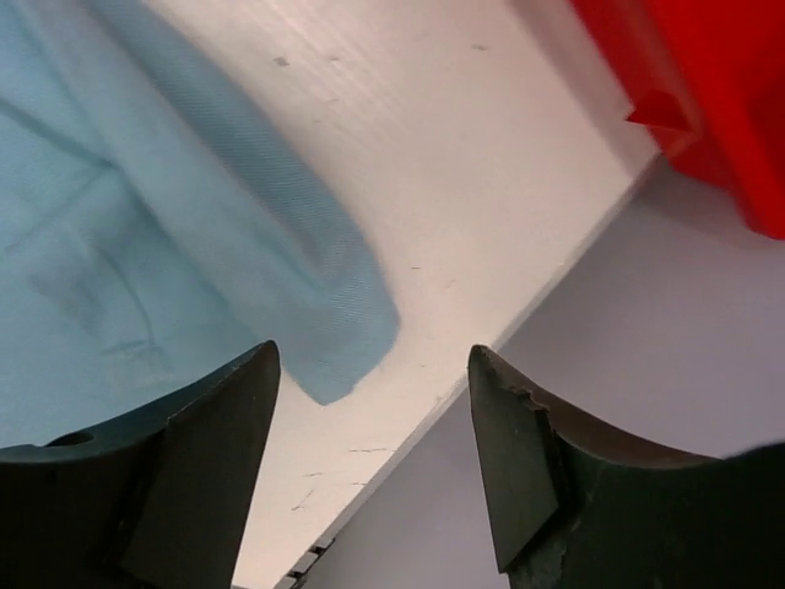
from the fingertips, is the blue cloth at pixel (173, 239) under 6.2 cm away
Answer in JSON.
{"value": false}

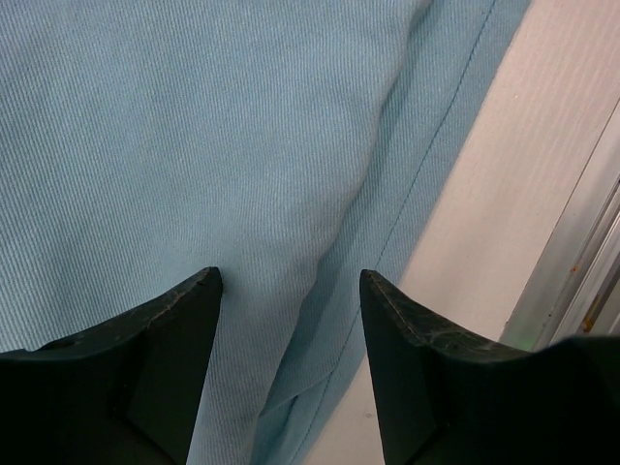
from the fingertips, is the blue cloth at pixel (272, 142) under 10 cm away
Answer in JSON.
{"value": true}

